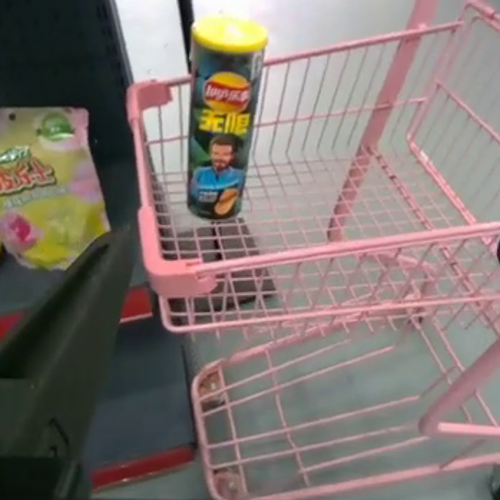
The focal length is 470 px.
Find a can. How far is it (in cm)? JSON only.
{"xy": [228, 37], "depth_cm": 41.4}
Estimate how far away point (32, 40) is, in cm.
63.8
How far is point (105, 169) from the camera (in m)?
0.769
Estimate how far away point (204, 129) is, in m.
0.473
